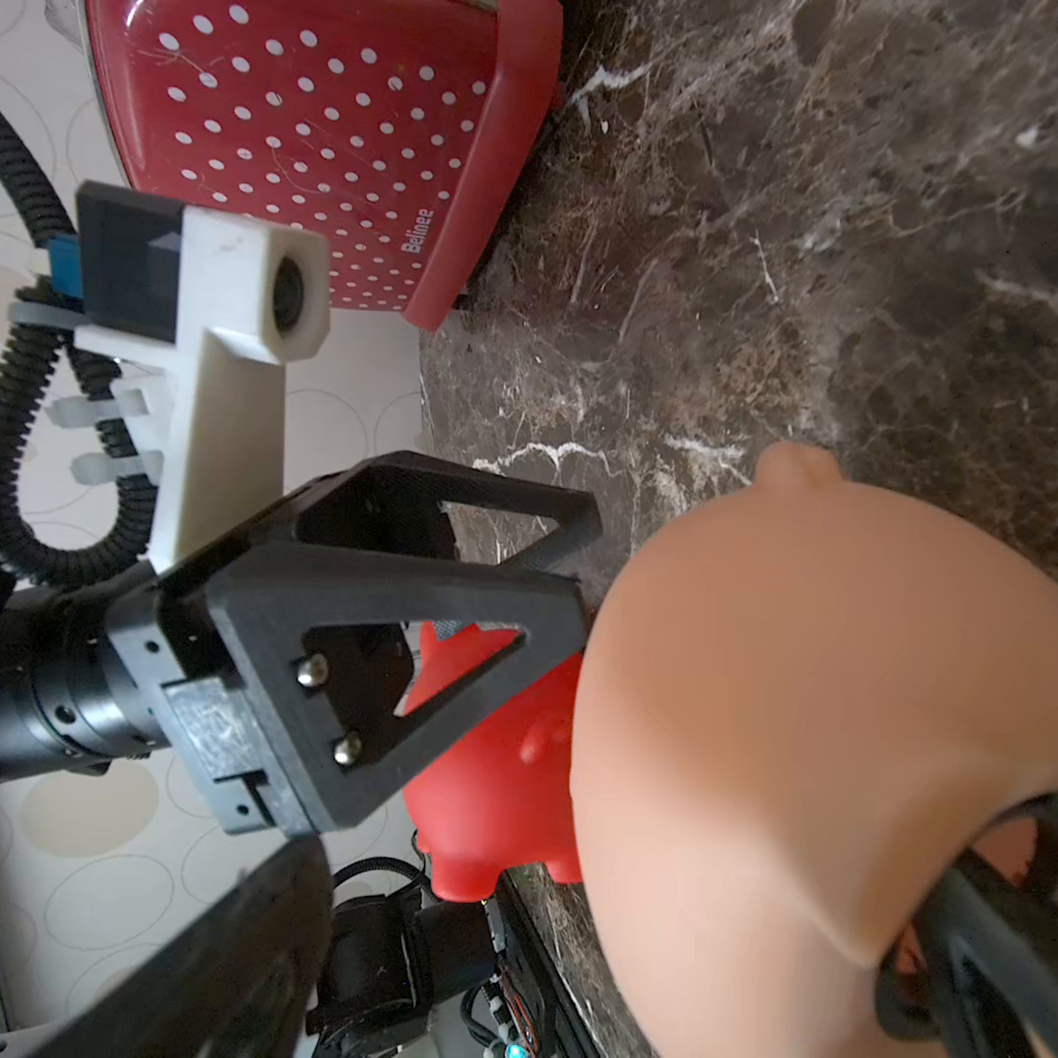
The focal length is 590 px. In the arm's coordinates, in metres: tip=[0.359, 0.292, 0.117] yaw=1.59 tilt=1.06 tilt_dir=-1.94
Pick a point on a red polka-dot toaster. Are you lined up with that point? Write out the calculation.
Red polka-dot toaster: at (348, 119)
Going straight down, the gripper lands at: (622, 863)
Error right in the picture ~ -0.246 m
Error up in the picture ~ 0.203 m
Picture right, in the arm's axes = (cos(yaw), sin(yaw)) = (cos(1.59), sin(1.59)) = (-0.019, 1.000)
Picture up, in the arm's axes = (-sin(yaw), cos(yaw)) = (-1.000, -0.019)
Move = error right * picture right + error up * picture up = -0.246 * (-0.019, 1.000) + 0.203 * (-1.000, -0.019) = (-0.198, -0.250) m
Goal = tip + move = (0.359, 0.292) + (-0.198, -0.250) = (0.161, 0.042) m
Distance to move = sqrt((-0.198)**2 + (-0.250)**2) = 0.319 m
Lined up (within 0.02 m)? 0.319 >= 0.02, so no
